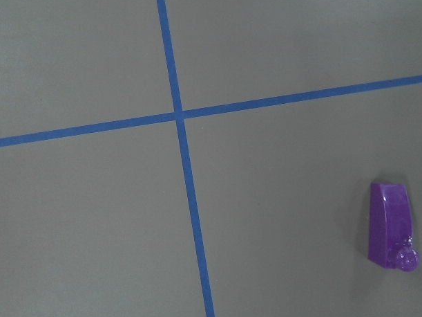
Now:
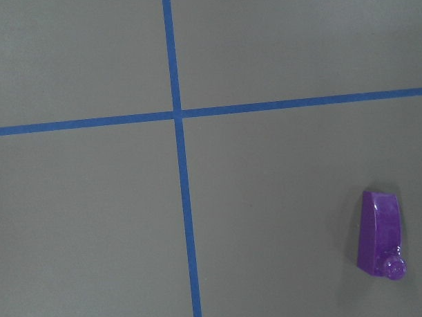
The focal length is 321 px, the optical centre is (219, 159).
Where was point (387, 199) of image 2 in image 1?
[396, 190]
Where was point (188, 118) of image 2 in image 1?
[190, 118]
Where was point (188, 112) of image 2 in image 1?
[189, 112]
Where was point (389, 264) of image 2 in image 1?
[402, 256]
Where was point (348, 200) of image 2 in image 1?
[356, 193]
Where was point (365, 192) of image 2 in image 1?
[372, 184]
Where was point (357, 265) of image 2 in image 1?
[368, 258]
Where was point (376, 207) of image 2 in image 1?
[385, 198]
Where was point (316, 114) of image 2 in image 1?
[319, 107]
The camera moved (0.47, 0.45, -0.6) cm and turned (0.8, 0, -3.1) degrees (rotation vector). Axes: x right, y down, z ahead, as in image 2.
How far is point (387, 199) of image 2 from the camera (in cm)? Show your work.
In image 1: (396, 190)
Lens distortion: small
Without the rotation = (396, 190) rotated by (-0.8, 0, 3.1) degrees = (394, 204)
Parallax in x = 394 - 387 = 7 px, too small to triangulate
Depth ≈ 37.7 cm
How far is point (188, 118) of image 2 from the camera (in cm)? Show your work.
In image 1: (190, 118)
Lens distortion: small
Without the rotation = (190, 118) rotated by (-0.8, 0, 3.1) degrees = (192, 121)
Parallax in x = 192 - 188 = 4 px, too small to triangulate
Depth ≈ 38.9 cm
